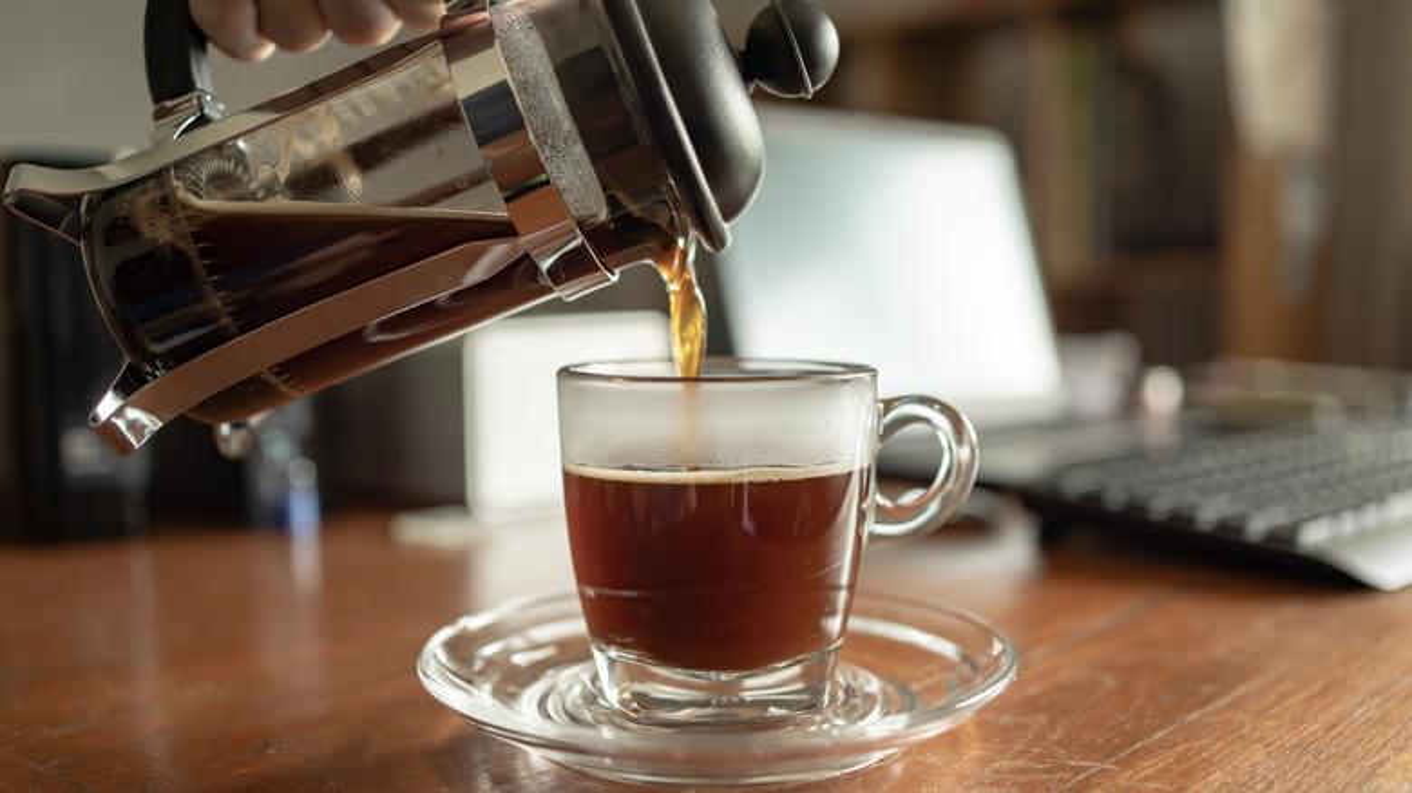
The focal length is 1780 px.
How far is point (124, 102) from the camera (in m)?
0.805
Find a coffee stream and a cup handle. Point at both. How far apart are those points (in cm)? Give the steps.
Coffee stream: pixel (685, 306), depth ≈ 45.1 cm
Cup handle: pixel (945, 477), depth ≈ 47.1 cm
Gap in the image plane ≈ 8.2 cm
Depth gap = 47.1 − 45.1 = 2.0 cm
Straight-line distance = √(gap in the image plane² + depth gap²) = √(8.2² + 2.0²) = 8.4 cm
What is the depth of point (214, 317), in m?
0.415
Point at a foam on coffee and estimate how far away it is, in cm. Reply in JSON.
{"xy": [715, 475], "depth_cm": 43.0}
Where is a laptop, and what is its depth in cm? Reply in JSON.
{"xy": [900, 276], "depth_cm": 84.5}
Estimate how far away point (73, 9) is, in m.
0.780
